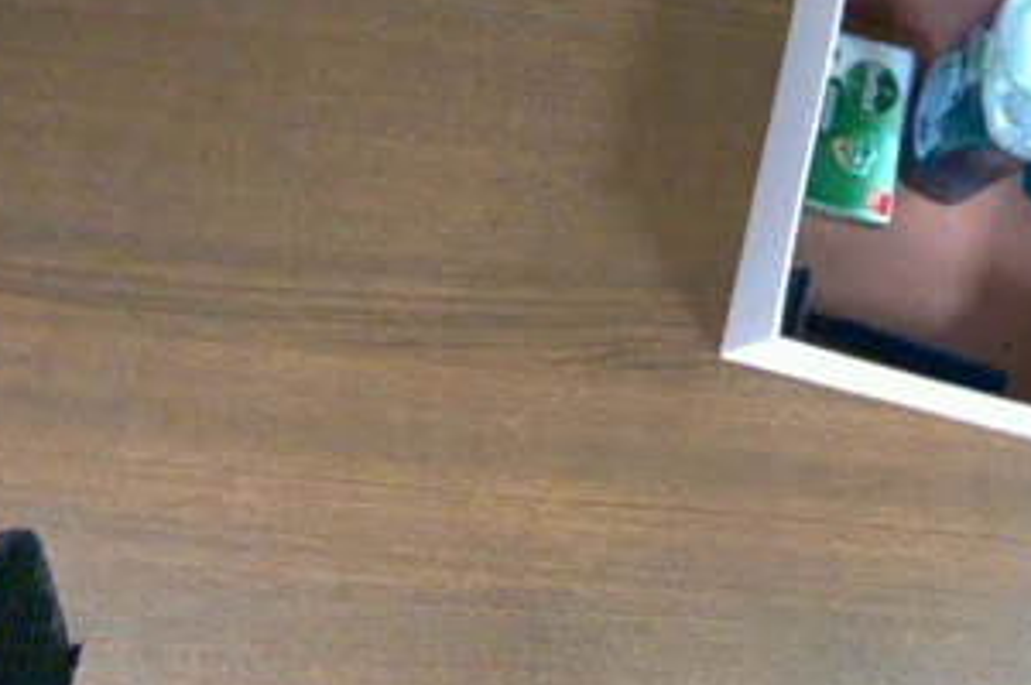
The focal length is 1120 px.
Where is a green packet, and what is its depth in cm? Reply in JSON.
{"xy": [868, 77], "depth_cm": 53.5}
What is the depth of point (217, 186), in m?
0.515
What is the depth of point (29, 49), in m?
0.519
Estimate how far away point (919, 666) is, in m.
0.504
